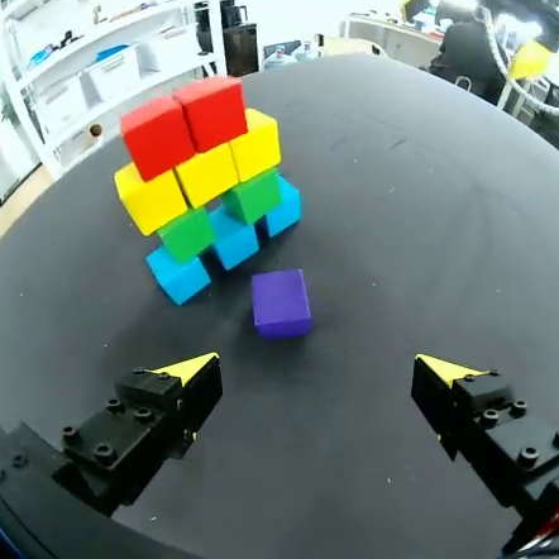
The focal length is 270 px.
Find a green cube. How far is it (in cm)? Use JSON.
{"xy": [248, 201], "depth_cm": 15.5}
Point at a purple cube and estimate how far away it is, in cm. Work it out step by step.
Location: (282, 315)
Edge pixels: (254, 308), (308, 301)
Span in pixels = sqrt((308 - 254)**2 + (308 - 301)**2) = 54 px
Real span ~ 3.0 cm
Distance = focal length * real span / span in pixels = 270 * 3.0 / 54 = 15.0 cm
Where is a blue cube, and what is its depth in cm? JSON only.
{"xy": [186, 280], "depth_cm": 15.6}
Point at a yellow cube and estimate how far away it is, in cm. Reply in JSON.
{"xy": [153, 201], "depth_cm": 11.4}
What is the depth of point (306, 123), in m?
0.301
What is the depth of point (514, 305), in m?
0.177
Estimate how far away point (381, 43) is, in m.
2.325
